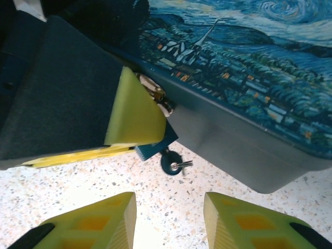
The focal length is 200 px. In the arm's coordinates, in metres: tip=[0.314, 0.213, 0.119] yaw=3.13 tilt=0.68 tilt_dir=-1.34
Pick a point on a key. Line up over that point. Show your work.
Key: at (173, 164)
Going straight down, the gripper lands at: (190, 183)
Error right in the picture ≈ -0.002 m
Error up in the picture ≈ 0.017 m
Picture right, in the arm's axes = (cos(yaw), sin(yaw)) = (cos(3.13), sin(3.13)) = (-1.000, 0.012)
Picture up, in the arm's axes = (-sin(yaw), cos(yaw)) = (-0.012, -1.000)
Move = error right * picture right + error up * picture up = -0.002 * (-1.000, 0.012) + 0.017 * (-0.012, -1.000) = (0.002, -0.017) m
Goal = tip + move = (0.314, 0.213) + (0.002, -0.017) = (0.316, 0.196) m
Length of the move = sqrt(0.002^2 + (-0.017)^2) = 0.017 m
Already lined up (within 0.02 m)? 0.017 < 0.02, so yes
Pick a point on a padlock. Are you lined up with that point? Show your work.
Padlock: at (156, 97)
Going straight down, the gripper lands at: (190, 183)
Error right in the picture ≈ -0.008 m
Error up in the picture ≈ 0.053 m
Picture right, in the arm's axes = (cos(yaw), sin(yaw)) = (cos(3.13), sin(3.13)) = (-1.000, 0.012)
Picture up, in the arm's axes = (-sin(yaw), cos(yaw)) = (-0.012, -1.000)
Move = error right * picture right + error up * picture up = -0.008 * (-1.000, 0.012) + 0.053 * (-0.012, -1.000) = (0.007, -0.053) m
Goal = tip + move = (0.314, 0.213) + (0.007, -0.053) = (0.321, 0.160) m
Length of the move = sqrt(0.007^2 + (-0.053)^2) = 0.053 m
Lined up (within 0.02 m)? 0.053 >= 0.02, so no
